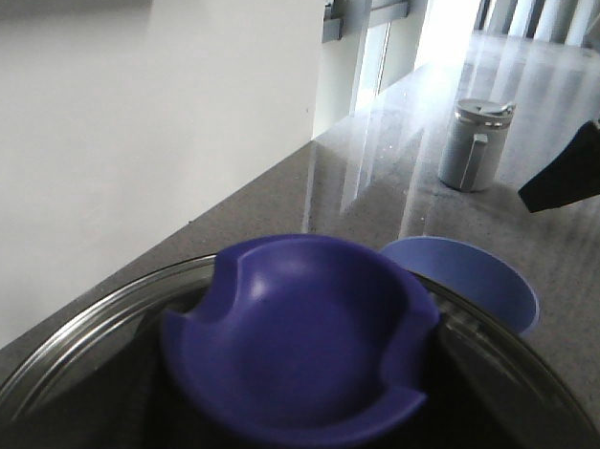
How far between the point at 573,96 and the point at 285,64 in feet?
3.215

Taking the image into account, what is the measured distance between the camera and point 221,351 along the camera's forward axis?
0.324ft

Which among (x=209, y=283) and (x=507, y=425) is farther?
(x=209, y=283)

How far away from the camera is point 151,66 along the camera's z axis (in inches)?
17.57

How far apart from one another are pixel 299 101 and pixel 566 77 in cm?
112.5

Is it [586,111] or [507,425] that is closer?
[507,425]

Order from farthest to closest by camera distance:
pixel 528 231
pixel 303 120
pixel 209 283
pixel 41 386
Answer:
pixel 303 120, pixel 528 231, pixel 209 283, pixel 41 386

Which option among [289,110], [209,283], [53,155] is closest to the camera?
[209,283]

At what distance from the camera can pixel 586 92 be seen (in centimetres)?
133.7

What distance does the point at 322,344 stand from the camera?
10.6 centimetres

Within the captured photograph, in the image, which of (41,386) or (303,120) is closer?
(41,386)

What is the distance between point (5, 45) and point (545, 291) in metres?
0.563

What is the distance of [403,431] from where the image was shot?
0.288 ft

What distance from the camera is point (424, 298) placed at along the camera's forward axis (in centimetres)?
10.8

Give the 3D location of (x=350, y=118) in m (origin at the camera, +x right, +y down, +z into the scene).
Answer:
(0.104, -0.218, 0.963)

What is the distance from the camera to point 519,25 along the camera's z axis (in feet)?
6.911

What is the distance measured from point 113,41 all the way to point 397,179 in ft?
1.578

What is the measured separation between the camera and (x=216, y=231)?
57.2 cm

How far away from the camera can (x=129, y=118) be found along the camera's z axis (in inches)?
17.39

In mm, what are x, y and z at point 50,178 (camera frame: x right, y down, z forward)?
(-202, -38, 385)

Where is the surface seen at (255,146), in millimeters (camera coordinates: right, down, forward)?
(-65, -113, 676)

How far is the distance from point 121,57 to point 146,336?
1.229ft

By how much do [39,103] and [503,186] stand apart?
66.4cm
